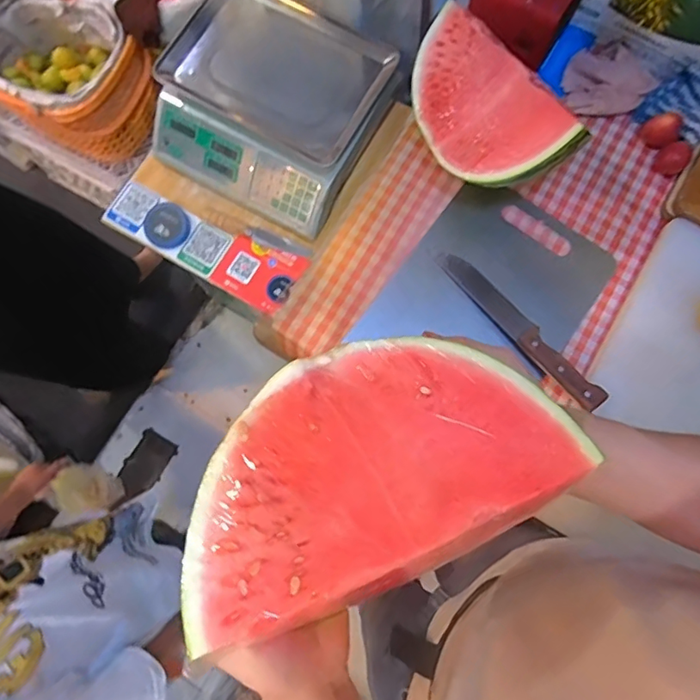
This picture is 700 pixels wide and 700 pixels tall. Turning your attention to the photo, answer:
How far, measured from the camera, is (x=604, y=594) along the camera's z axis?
38.7cm

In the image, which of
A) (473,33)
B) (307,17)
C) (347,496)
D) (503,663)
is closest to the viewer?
(347,496)

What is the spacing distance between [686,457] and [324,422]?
10.76 inches

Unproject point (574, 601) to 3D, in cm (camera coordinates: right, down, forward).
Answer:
(17.2, 19.3, 39.7)

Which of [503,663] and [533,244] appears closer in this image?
[503,663]

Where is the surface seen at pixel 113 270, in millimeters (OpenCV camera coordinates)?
(-560, -188, 1222)

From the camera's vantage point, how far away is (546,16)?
0.650m

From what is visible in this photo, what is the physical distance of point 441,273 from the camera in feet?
2.234

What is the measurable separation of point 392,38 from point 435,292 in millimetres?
581

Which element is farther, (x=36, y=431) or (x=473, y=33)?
(x=36, y=431)

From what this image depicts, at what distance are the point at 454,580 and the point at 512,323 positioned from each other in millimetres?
323

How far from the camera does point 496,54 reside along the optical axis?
61.5 centimetres

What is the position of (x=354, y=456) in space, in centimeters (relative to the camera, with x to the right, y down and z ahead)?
(0.3, 6.2, 30.4)

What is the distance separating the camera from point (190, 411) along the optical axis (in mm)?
1444

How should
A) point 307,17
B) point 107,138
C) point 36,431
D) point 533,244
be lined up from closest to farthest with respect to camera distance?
point 533,244 → point 307,17 → point 107,138 → point 36,431

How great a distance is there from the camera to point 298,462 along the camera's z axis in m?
0.303

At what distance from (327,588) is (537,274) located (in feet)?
1.745

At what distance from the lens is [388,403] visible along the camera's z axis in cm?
32.4

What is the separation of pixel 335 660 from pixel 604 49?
32.53 inches

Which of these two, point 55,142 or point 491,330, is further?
point 55,142

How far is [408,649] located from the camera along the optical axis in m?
0.557

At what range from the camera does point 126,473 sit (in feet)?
4.733

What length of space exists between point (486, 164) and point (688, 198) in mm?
279
